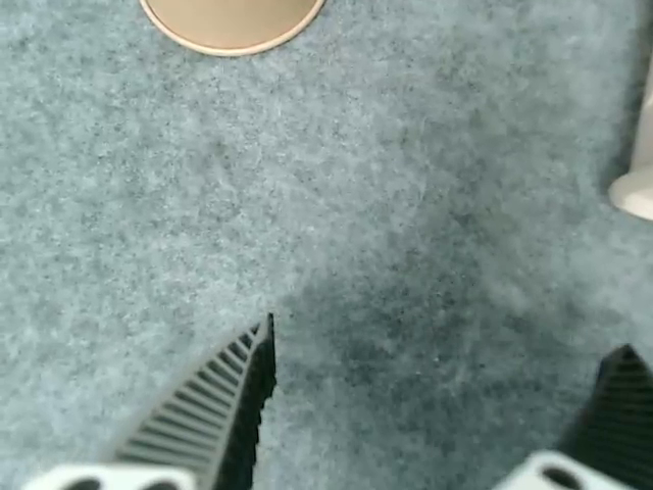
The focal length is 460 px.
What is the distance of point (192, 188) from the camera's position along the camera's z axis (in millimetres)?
136

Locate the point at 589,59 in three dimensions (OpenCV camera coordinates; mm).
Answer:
(81, -53, 138)

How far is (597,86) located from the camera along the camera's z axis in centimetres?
13.7

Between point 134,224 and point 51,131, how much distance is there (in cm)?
3.8

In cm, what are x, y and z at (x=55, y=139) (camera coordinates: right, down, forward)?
(-7.6, -2.9, 13.7)

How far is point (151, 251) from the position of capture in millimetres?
133

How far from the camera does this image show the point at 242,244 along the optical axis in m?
0.134

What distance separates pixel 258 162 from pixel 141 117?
0.038m

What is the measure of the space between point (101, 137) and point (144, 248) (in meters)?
0.036

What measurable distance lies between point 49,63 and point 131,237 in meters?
0.059

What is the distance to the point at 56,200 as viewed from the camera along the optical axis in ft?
0.437

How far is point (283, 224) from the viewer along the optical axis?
134mm

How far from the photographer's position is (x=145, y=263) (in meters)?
0.133

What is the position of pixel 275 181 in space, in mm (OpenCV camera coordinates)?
(-12, -17, 136)

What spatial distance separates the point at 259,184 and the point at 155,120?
0.120ft

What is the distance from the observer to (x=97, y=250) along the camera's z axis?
132mm

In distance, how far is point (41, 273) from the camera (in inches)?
5.13
